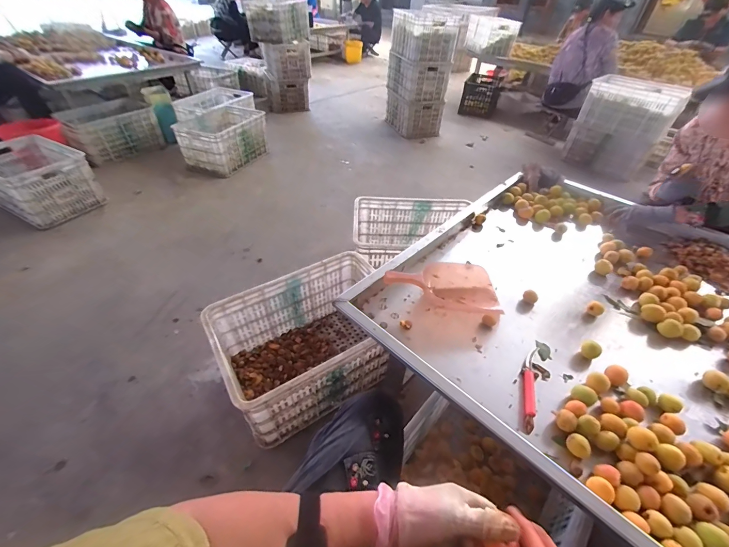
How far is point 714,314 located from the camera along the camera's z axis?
802mm

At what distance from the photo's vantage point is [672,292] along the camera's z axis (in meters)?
0.828

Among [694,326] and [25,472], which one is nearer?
[694,326]

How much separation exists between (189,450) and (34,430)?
51.5cm

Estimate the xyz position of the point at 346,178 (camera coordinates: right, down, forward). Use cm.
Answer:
(-12.7, -65.4, 222.3)

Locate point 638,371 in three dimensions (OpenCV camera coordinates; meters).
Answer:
(0.595, 0.213, 0.700)

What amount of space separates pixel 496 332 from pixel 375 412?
0.349 meters

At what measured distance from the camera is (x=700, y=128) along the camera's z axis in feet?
3.515

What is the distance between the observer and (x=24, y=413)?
1034 mm

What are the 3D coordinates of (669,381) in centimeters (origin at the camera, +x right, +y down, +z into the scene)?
(64.4, 22.9, 68.0)

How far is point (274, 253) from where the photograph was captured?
159.6cm

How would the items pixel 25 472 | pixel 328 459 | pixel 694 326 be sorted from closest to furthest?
pixel 328 459
pixel 694 326
pixel 25 472

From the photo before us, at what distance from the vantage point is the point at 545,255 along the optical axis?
0.991m

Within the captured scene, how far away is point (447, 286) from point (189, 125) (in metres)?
2.231

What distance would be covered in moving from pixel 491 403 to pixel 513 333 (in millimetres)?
196

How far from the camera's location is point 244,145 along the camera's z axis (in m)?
2.155

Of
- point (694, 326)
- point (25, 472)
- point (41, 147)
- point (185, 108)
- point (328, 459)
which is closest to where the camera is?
point (328, 459)

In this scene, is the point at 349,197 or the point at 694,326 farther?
the point at 349,197

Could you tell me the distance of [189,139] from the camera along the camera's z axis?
2018mm

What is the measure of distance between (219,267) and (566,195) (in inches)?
58.84

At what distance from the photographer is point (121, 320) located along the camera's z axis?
4.640 ft

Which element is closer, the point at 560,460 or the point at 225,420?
the point at 560,460

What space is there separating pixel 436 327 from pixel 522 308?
0.776ft
